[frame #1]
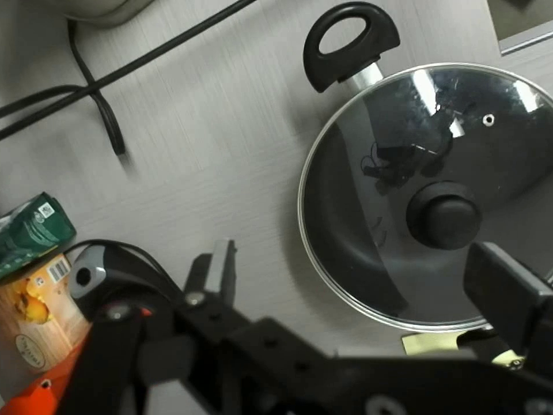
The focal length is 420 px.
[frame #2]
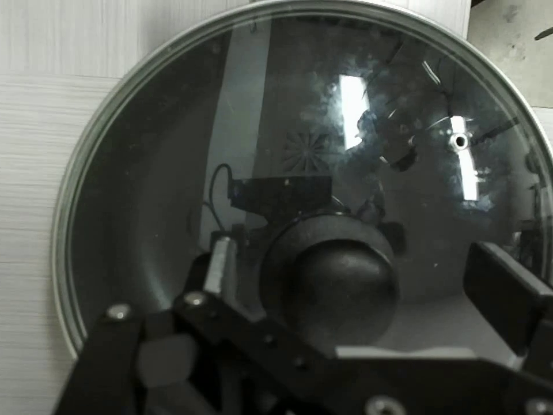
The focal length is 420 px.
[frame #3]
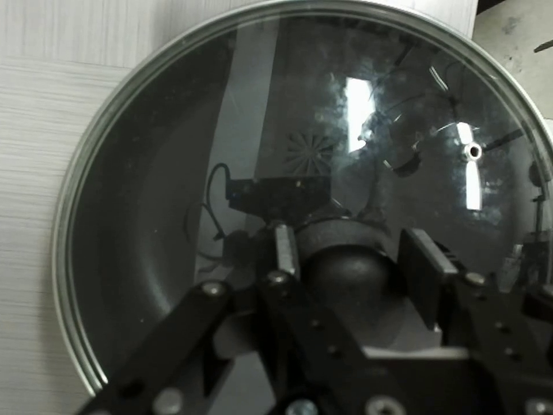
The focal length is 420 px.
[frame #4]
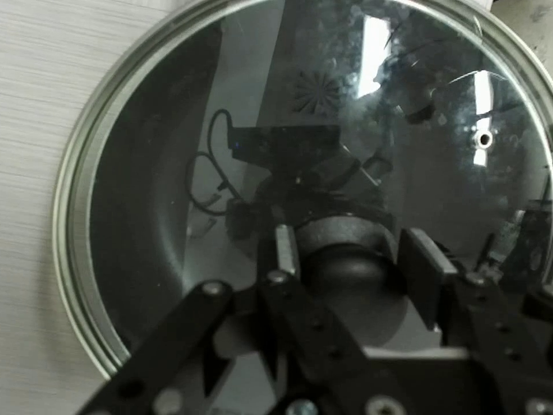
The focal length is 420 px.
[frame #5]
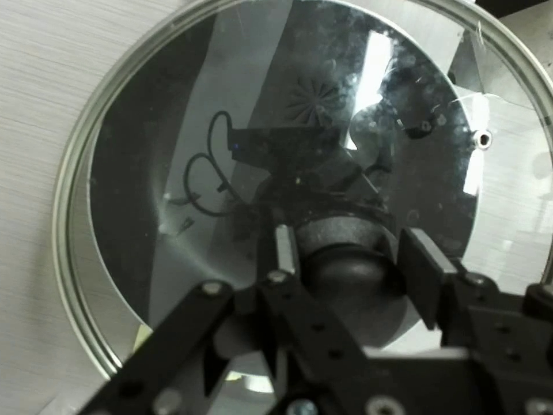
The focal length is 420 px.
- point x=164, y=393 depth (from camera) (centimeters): 8.3
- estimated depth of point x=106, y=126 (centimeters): 20.2
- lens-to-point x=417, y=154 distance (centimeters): 20.7
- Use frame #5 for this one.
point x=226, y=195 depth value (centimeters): 20.7
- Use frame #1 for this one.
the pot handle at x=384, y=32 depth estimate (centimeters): 35.8
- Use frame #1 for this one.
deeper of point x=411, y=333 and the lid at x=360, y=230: point x=411, y=333
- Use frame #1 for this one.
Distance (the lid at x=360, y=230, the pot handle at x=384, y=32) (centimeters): 18.4
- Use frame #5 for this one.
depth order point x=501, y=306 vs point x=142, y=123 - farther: point x=142, y=123
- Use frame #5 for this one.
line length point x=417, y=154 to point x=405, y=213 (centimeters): 2.9
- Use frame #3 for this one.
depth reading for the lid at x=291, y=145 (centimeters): 21.3
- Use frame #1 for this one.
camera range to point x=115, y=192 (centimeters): 56.2
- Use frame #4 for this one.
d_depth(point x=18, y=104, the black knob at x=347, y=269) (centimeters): 15.8
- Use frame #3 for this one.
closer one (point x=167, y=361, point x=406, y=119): point x=167, y=361
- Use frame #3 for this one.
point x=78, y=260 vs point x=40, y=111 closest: point x=78, y=260
